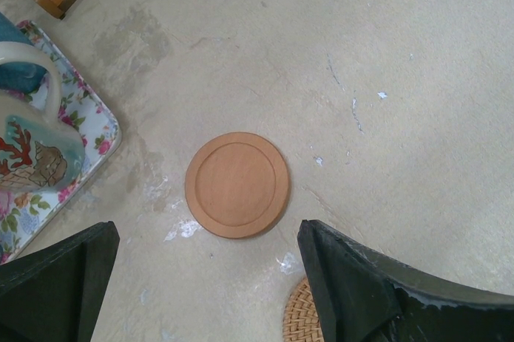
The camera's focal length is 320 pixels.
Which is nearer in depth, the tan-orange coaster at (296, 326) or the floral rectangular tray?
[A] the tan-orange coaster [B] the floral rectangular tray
[A]

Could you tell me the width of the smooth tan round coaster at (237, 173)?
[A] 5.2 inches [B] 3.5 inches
[B]

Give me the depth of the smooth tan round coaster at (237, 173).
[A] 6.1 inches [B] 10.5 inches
[B]

